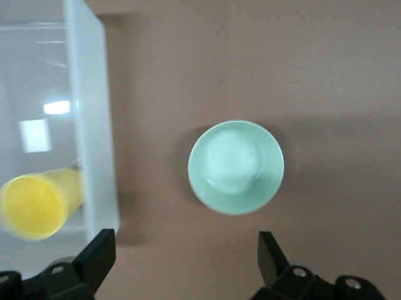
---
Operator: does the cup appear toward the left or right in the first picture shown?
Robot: Left.
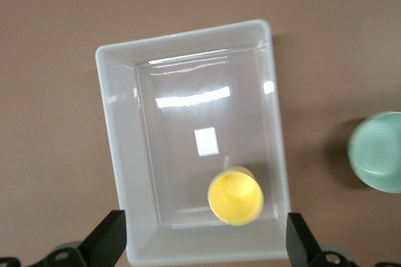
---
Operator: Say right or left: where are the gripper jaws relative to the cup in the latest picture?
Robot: Left.
